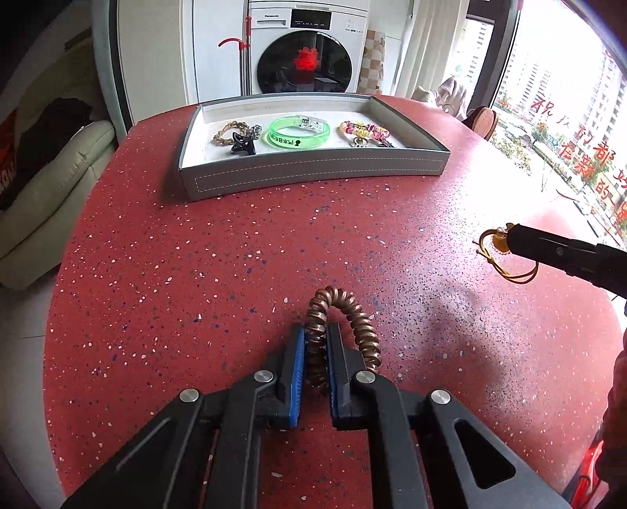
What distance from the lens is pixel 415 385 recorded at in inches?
4.86

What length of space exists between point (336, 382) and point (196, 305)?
0.347ft

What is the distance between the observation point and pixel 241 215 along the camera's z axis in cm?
18.8

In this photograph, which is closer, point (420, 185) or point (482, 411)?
point (482, 411)

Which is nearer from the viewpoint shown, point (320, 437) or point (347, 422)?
point (347, 422)

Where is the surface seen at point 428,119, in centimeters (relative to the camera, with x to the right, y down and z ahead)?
(24.6, -32.7, 41.4)

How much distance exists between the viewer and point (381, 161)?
0.220 metres

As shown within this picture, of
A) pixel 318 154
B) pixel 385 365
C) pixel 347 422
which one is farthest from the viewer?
pixel 318 154

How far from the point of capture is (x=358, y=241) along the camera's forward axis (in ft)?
0.598

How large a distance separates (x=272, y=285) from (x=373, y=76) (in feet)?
4.904

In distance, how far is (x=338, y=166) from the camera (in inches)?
8.32

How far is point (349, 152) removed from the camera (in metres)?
0.202

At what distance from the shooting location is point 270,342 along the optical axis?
13.3cm

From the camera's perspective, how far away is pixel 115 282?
143mm

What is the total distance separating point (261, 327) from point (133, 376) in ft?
0.309

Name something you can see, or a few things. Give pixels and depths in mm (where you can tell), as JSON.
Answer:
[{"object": "brown spiral bracelet", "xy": [352, 313]}, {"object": "red speckled table", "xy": [195, 274], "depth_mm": 154}, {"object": "beige chain bracelet", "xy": [229, 130]}, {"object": "translucent green bangle", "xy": [297, 132]}, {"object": "pink-and-yellow coil bracelet", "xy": [364, 129]}, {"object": "cream sofa", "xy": [51, 183]}]

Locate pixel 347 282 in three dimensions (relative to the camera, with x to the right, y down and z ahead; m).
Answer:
(0.021, 0.009, 0.161)

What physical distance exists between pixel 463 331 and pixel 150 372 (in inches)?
8.24
